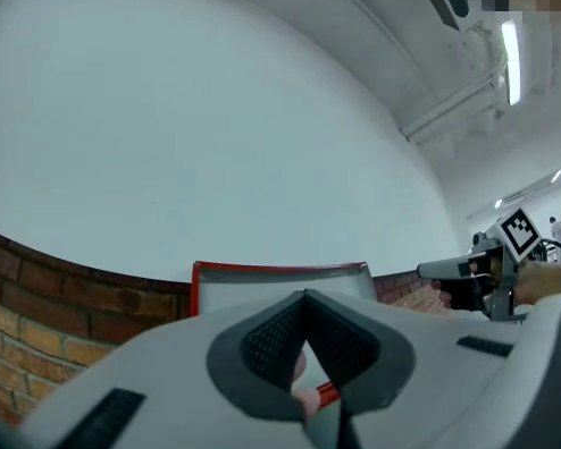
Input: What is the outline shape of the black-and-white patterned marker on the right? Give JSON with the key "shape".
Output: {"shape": "square"}
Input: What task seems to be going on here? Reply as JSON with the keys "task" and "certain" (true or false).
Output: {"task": "using a hand-held gripper near a red-edged object", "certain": false}
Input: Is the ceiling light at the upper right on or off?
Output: On
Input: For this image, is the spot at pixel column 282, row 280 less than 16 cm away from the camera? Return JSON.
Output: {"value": false}
